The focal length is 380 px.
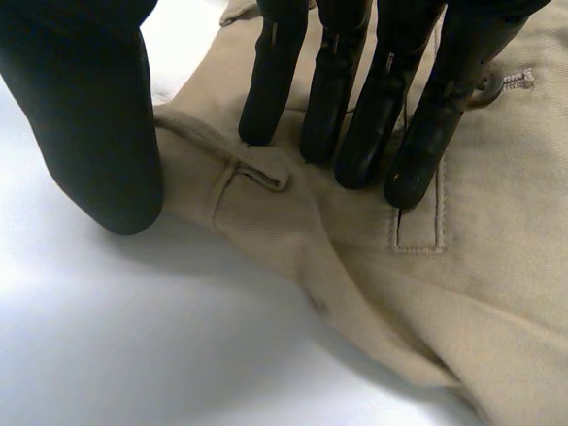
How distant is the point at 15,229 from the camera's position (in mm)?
233

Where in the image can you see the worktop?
[91,352]

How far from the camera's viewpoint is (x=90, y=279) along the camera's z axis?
22.4cm

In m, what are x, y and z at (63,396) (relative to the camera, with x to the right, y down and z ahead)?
(-0.114, 0.095, 0.195)

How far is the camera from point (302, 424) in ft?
0.66

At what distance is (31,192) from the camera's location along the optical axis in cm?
24.6

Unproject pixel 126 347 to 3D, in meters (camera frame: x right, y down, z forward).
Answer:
(-0.087, 0.074, 0.209)

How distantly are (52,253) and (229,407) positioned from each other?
0.14m

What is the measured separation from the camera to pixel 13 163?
0.26 m

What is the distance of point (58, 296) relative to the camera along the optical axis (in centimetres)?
21.8

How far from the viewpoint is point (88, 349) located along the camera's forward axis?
0.21m

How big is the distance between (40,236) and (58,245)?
0.55 inches

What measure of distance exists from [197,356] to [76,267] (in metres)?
0.09

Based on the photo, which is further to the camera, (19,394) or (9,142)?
(9,142)

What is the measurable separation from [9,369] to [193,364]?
0.313 ft

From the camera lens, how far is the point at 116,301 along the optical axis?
21.9cm

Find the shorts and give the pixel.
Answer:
(499,274)
